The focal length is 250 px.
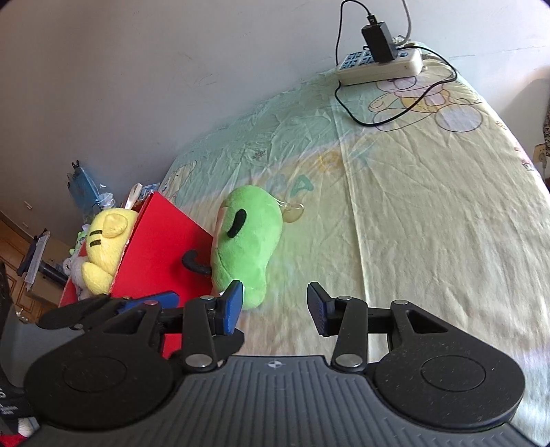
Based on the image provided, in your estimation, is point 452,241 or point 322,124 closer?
point 452,241

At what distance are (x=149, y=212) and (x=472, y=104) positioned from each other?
42.3 centimetres

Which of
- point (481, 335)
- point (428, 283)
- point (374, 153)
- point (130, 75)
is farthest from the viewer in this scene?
point (130, 75)

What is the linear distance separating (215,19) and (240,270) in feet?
1.779

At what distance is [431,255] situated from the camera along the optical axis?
0.186 meters

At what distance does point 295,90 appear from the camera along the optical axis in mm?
534

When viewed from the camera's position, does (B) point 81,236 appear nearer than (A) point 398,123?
No

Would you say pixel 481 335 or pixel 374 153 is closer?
pixel 481 335

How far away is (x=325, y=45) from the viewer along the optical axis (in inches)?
18.12

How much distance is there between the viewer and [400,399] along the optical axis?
0.040 meters

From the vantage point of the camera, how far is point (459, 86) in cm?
25.9

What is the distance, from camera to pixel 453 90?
0.262 meters

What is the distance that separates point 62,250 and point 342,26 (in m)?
1.567

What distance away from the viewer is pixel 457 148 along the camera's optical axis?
22.0cm

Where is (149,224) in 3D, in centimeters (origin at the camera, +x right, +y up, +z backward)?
(-14.0, -0.2, -26.0)

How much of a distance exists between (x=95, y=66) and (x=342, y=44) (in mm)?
672

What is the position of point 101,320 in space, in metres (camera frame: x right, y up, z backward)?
(-0.127, -0.071, -0.144)

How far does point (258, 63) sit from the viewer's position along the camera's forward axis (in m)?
0.515

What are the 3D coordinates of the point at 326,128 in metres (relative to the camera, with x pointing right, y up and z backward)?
(0.078, 0.147, -0.377)

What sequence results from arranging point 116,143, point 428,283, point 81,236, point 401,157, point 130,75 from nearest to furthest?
point 428,283 < point 401,157 < point 130,75 < point 116,143 < point 81,236

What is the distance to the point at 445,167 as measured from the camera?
220 millimetres

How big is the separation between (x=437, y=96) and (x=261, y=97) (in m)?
0.433

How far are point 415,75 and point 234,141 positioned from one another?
1.305 feet
